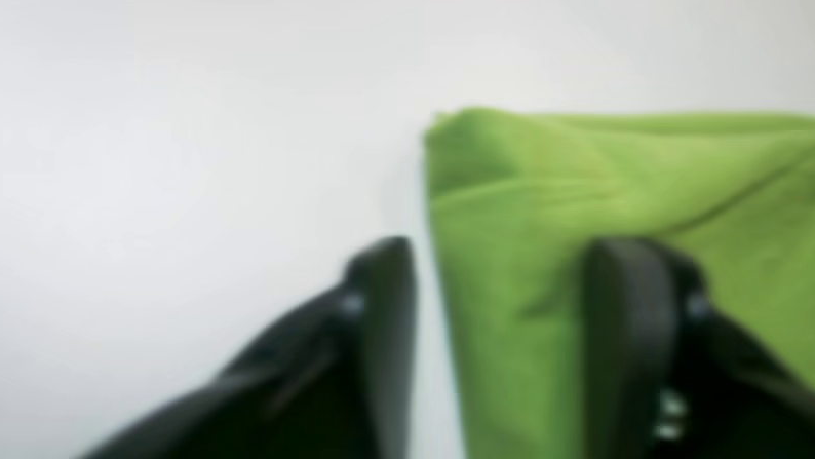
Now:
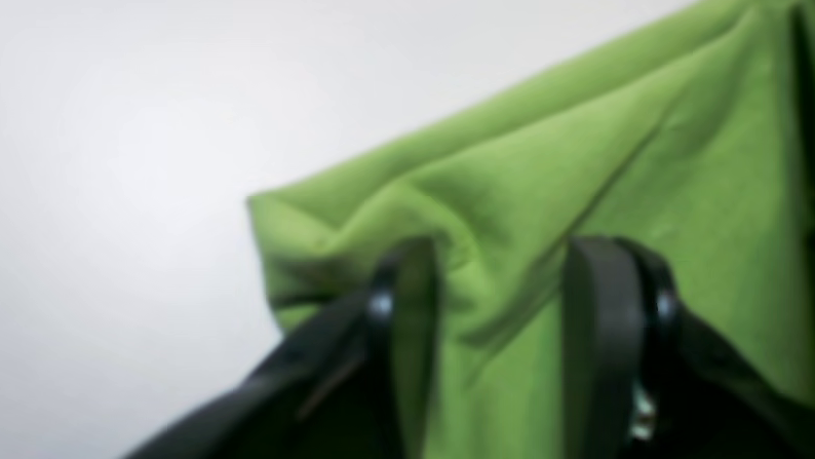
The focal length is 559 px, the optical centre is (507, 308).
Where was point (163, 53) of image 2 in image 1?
out of view
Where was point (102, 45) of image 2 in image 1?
out of view
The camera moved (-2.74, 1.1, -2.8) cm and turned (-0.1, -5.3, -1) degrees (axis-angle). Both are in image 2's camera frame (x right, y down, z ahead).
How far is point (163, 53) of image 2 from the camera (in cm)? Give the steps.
Same point in image 1: out of view, so can't triangulate
Depth by eye ≈ 10.3 cm
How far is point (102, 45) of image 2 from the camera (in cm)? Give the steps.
Same point in image 1: out of view, so can't triangulate
Depth by eye ≈ 10.0 cm
